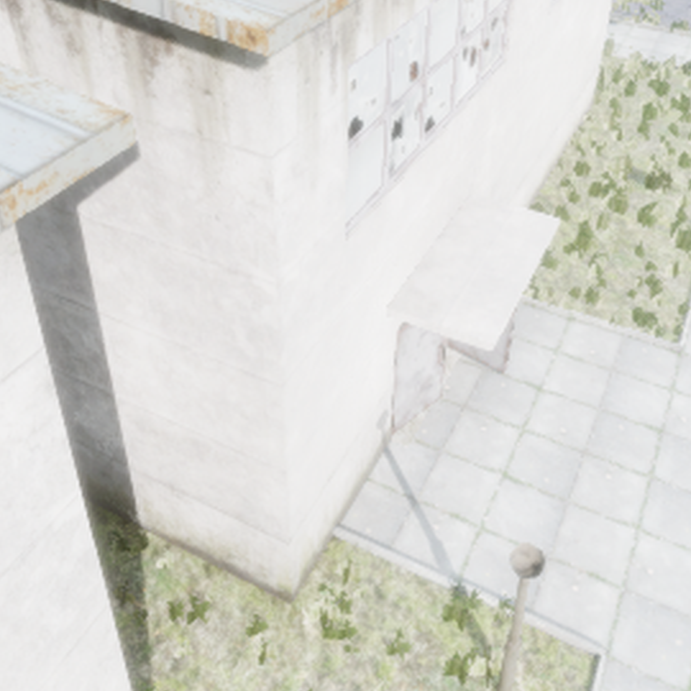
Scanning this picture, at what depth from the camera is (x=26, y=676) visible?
6.39 metres

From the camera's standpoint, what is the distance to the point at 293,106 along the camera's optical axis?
6860mm

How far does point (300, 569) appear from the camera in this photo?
11348 mm

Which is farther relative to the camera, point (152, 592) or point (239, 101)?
point (152, 592)

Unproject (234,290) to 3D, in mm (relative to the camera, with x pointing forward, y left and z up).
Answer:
(8169, 1091, 586)

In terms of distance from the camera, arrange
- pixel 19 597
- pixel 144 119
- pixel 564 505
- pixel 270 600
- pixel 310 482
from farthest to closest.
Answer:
1. pixel 564 505
2. pixel 270 600
3. pixel 310 482
4. pixel 144 119
5. pixel 19 597

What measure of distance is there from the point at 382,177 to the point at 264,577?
541 cm

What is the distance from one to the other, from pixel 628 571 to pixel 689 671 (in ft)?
4.48

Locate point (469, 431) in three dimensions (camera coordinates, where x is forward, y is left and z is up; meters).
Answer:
(13.54, -2.00, -1.27)

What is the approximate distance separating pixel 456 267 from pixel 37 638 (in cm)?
724

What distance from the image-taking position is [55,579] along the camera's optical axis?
6.26 metres

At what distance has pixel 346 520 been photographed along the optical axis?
12.4m

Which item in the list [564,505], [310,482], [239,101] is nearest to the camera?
[239,101]

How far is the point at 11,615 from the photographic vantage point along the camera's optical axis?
595cm

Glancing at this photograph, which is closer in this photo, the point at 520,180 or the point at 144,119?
the point at 144,119

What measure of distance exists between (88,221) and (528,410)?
8107mm

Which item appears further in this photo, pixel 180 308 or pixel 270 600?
pixel 270 600

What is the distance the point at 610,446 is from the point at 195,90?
9.30 m

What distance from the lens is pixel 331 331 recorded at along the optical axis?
31.2 feet

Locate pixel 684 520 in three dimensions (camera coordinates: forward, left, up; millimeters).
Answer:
(12369, -4907, -2421)

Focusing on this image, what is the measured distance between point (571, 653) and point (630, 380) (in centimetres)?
508

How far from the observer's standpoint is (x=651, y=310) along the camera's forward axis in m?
15.7

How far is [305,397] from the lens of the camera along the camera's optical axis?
947 centimetres
